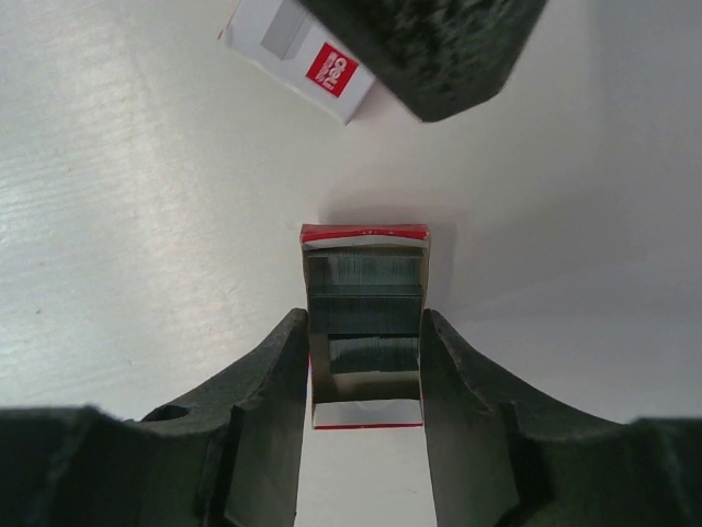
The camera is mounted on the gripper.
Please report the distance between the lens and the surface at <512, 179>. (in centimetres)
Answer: 13.6 centimetres.
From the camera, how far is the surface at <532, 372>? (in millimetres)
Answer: 158 millimetres.
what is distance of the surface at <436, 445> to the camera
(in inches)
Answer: 4.2 inches.
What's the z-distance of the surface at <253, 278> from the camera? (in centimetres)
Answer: 15.5 centimetres.
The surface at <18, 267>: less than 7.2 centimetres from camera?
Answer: No.
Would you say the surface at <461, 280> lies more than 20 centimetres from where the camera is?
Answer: No.
